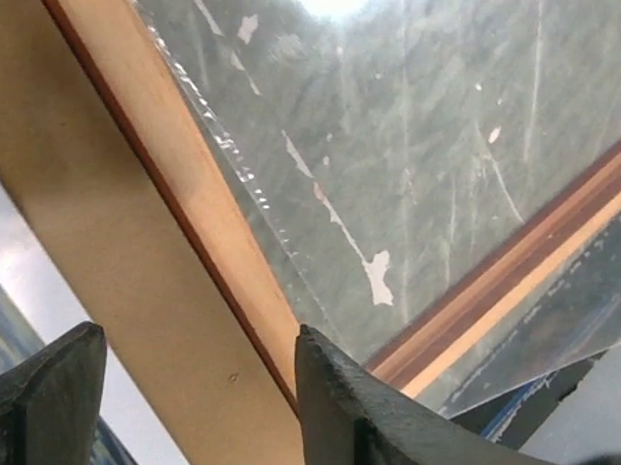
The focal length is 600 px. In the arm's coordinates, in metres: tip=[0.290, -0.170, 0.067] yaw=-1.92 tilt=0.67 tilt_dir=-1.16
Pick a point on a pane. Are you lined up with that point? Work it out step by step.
Pane: at (417, 67)
Where the gripper would land if lowered straight down: (120, 255)
Error right in the picture ≈ 0.125 m
Error up in the picture ≈ 0.051 m
Picture right, in the arm's axes = (cos(yaw), sin(yaw)) = (cos(-1.92), sin(-1.92)) = (-0.342, -0.940)
Picture up, in the arm's axes = (-sin(yaw), cos(yaw)) = (0.940, -0.342)
Move = error right * picture right + error up * picture up = 0.125 * (-0.342, -0.940) + 0.051 * (0.940, -0.342) = (0.005, -0.135) m
Goal = tip + move = (0.290, -0.170) + (0.005, -0.135) = (0.295, -0.305) m
Distance to move = sqrt(0.005^2 + (-0.135)^2) = 0.135 m
Lined up (within 0.02 m)? 0.135 >= 0.02, so no
